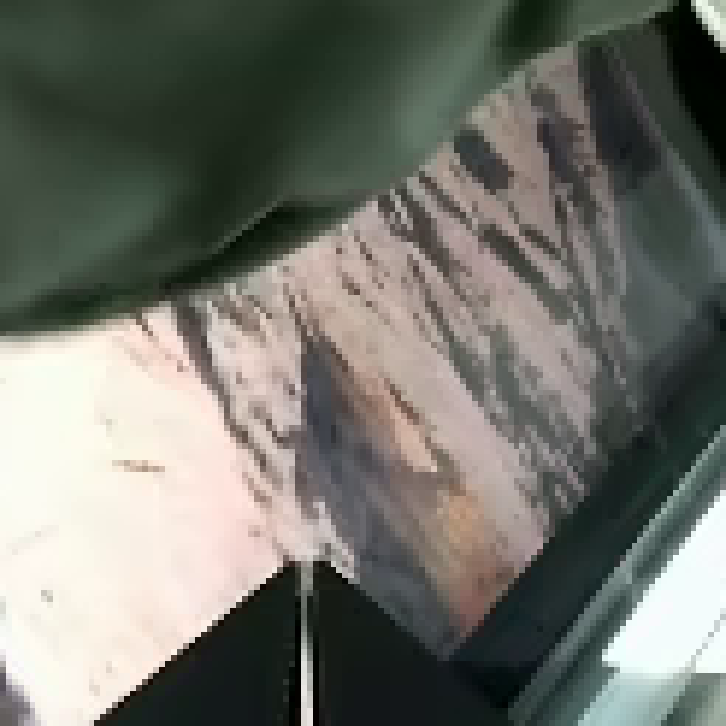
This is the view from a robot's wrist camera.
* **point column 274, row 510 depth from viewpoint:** 23.2 in.
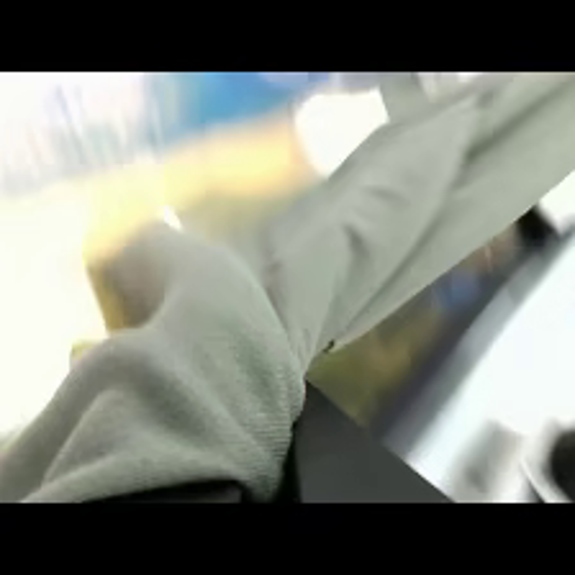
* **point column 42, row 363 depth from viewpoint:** 21.6 in.
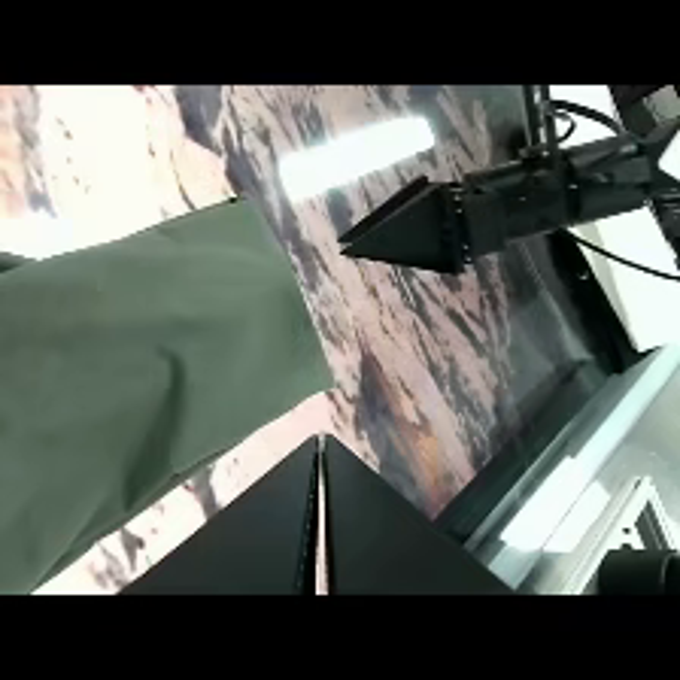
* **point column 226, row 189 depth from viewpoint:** 23.1 in.
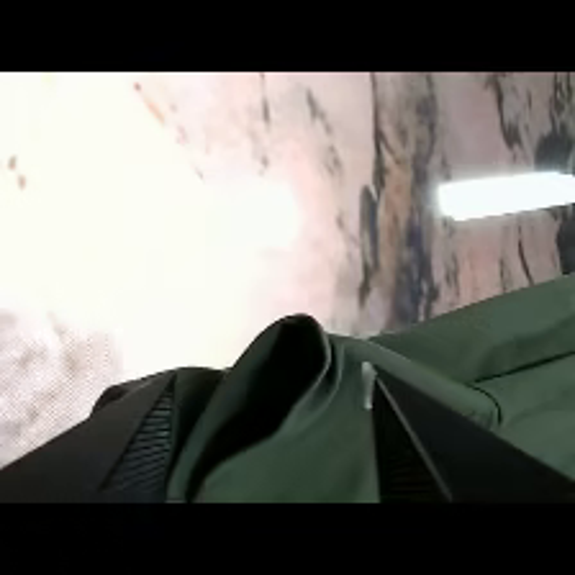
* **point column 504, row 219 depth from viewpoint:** 17.9 in.
